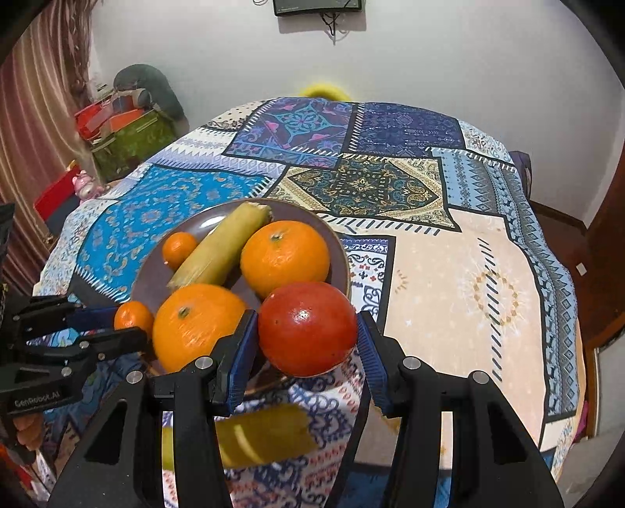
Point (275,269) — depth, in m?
0.156
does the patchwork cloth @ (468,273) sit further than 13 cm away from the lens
Yep.
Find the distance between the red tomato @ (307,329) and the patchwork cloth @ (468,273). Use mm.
172
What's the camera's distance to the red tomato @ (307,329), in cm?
9.9
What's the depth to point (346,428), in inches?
4.9
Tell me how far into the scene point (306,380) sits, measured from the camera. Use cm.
14.7
